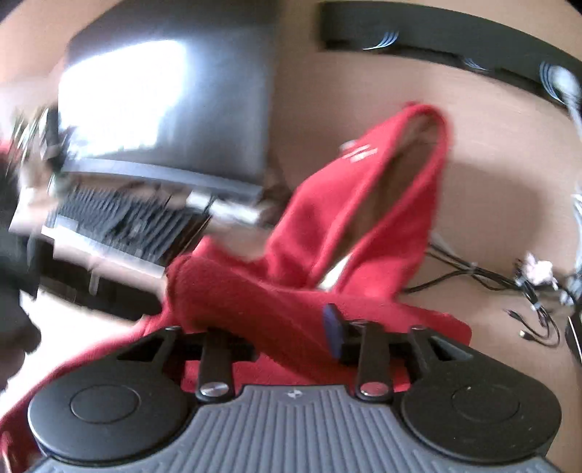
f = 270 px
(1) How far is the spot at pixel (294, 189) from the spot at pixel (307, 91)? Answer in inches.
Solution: 5.8 inches
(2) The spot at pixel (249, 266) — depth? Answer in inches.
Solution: 11.3 inches
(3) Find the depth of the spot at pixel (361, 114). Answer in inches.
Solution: 12.4 inches
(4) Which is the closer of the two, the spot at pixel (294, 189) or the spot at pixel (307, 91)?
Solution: The spot at pixel (307, 91)
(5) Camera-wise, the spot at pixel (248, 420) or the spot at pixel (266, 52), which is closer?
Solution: The spot at pixel (248, 420)
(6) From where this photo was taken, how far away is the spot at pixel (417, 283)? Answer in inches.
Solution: 12.7 inches
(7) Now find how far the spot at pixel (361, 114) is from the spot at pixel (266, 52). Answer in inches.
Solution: 5.8 inches
